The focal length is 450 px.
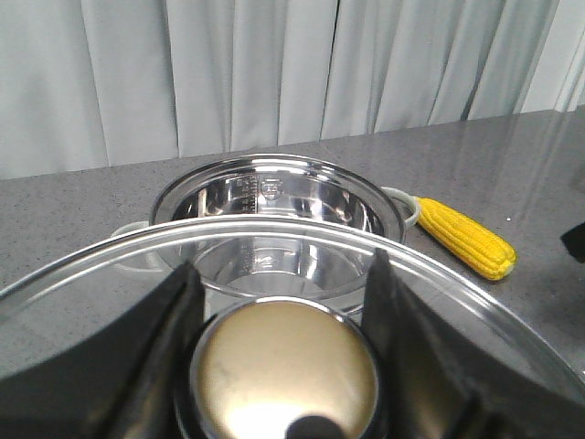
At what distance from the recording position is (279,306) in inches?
4.12

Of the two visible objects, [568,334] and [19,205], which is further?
[19,205]

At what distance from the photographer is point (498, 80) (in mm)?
1012

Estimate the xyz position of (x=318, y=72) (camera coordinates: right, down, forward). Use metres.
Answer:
(0.046, -0.229, 0.812)

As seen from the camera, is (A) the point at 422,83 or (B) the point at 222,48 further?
(A) the point at 422,83

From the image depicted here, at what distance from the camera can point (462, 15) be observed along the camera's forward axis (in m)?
0.863

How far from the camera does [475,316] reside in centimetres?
16.9

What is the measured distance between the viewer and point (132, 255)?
0.603 ft

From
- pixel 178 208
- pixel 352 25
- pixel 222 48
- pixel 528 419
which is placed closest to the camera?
pixel 528 419

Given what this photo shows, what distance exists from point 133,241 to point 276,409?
0.385 feet

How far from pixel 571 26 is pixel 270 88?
0.704 metres

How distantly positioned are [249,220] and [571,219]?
2.215 ft

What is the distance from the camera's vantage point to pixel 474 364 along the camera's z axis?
0.255 feet

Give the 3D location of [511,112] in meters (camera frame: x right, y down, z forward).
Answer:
(0.529, -0.211, 1.095)

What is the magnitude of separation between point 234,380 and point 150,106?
0.690 metres

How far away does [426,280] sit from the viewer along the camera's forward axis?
0.181 metres

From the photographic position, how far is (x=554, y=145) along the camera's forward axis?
0.940m

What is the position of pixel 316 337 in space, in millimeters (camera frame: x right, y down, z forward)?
(5, 30, 98)

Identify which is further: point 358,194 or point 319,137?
point 319,137

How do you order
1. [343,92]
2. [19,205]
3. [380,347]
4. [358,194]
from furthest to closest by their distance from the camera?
[343,92]
[19,205]
[358,194]
[380,347]

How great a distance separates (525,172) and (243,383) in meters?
0.863

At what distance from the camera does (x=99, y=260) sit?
17.3cm

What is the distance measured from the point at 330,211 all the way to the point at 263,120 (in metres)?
0.370
